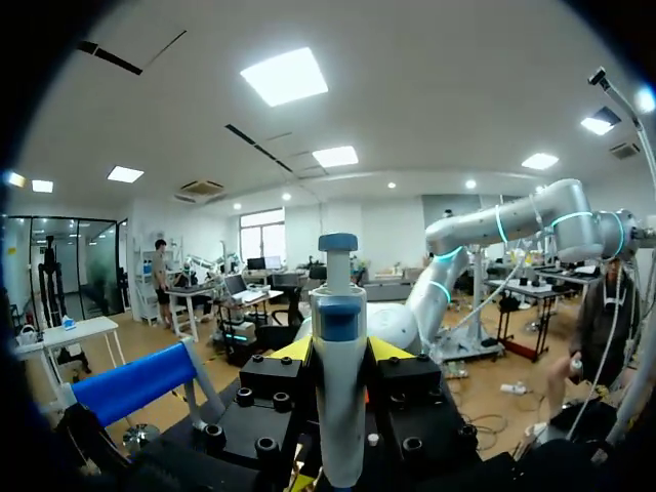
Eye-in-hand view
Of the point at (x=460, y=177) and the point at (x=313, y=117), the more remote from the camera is the point at (x=460, y=177).
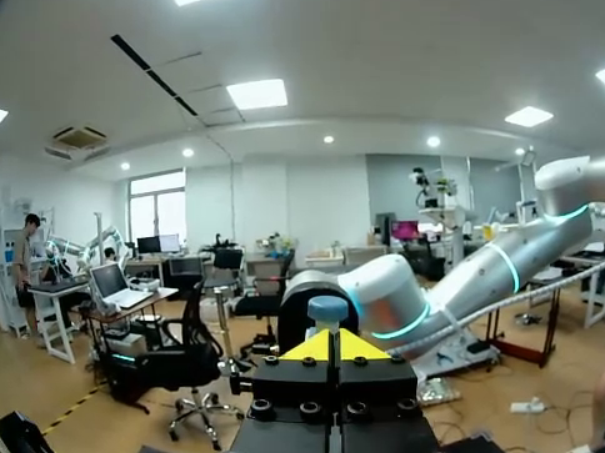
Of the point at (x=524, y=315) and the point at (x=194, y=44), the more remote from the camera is the point at (x=524, y=315).
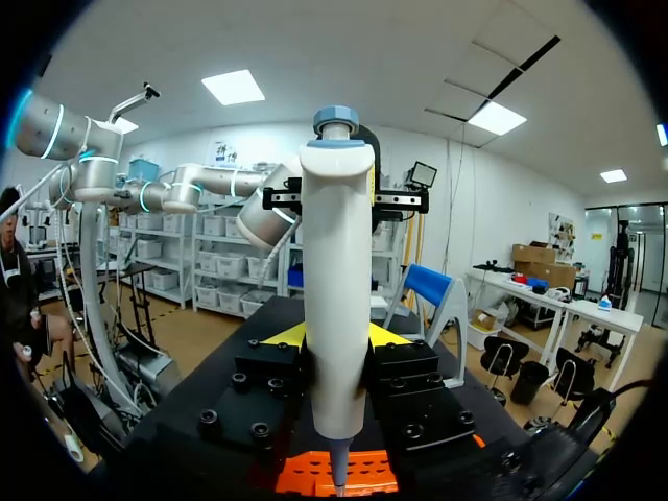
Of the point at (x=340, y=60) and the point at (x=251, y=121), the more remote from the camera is the point at (x=251, y=121).
